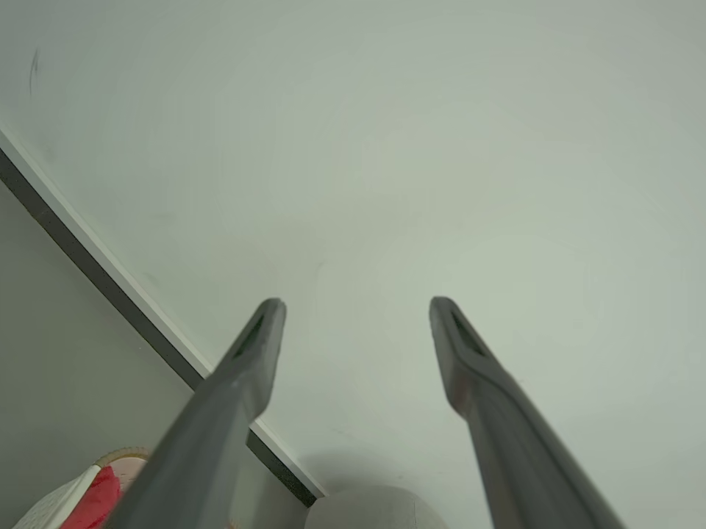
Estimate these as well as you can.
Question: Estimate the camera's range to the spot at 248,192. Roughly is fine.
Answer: About 0.56 m

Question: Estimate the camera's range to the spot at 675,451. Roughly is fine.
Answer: About 0.78 m

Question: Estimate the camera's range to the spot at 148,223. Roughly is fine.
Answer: About 0.58 m

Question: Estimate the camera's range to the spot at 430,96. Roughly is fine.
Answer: About 0.51 m

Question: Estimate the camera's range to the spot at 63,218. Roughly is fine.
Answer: About 0.57 m

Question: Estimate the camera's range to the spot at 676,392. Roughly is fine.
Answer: About 0.71 m

